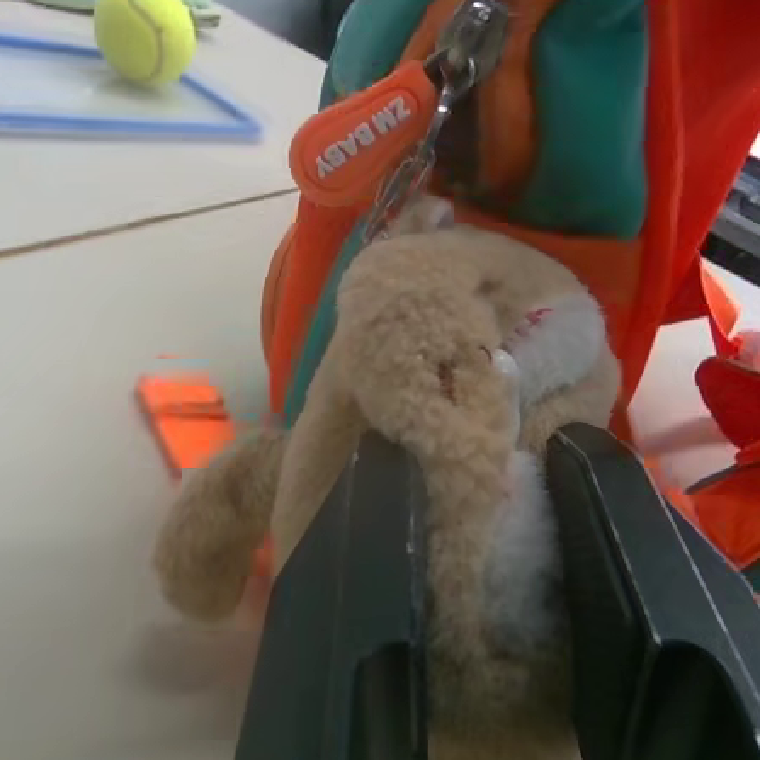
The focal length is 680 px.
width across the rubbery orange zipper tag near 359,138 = 1.2cm
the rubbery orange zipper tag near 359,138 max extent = 2.5cm
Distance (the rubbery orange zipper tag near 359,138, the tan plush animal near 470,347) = 3.9cm
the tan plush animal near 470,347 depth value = 8.6cm
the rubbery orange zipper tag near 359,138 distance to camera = 10.2cm
